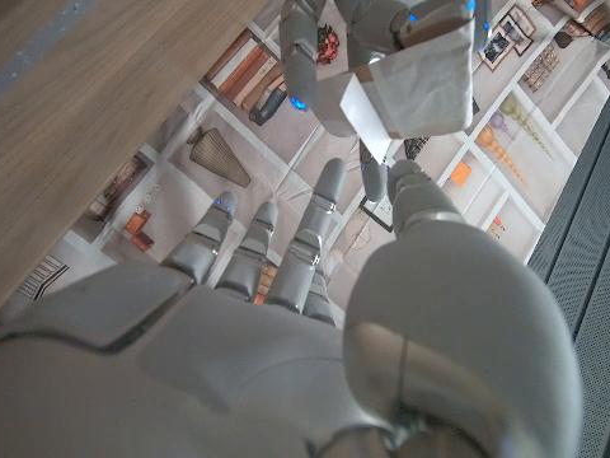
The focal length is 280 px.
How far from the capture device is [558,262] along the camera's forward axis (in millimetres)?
1341

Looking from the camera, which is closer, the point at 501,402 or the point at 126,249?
the point at 501,402

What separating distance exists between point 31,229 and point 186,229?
21.0 centimetres

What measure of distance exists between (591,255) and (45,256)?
1.89 meters

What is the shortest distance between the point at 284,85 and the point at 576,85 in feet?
2.69

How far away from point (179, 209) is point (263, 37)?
369mm

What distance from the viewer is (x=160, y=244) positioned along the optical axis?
0.54 metres

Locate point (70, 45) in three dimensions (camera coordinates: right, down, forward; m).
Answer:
(-0.230, -0.166, 0.292)

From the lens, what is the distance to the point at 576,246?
4.321 feet

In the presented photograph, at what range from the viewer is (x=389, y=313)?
4.6 cm

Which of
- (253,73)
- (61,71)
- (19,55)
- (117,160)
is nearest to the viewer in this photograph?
(19,55)

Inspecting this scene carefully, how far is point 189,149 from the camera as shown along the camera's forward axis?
55.6cm

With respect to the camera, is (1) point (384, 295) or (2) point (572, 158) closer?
(1) point (384, 295)

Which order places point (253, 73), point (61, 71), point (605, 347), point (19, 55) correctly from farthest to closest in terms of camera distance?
point (605, 347)
point (253, 73)
point (61, 71)
point (19, 55)

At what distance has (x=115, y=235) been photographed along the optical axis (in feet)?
1.71

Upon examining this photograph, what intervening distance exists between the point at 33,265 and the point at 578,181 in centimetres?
221.8

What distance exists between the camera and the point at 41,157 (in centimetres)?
34.1

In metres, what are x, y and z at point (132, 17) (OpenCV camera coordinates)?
(-0.195, -0.221, 0.335)

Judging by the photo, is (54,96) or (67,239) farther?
(67,239)

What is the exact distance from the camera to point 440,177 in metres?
0.67

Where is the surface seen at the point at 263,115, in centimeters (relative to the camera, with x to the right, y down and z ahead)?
(-8.4, -21.5, 59.3)

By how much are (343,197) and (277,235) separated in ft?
0.54

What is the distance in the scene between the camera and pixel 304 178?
60.3cm
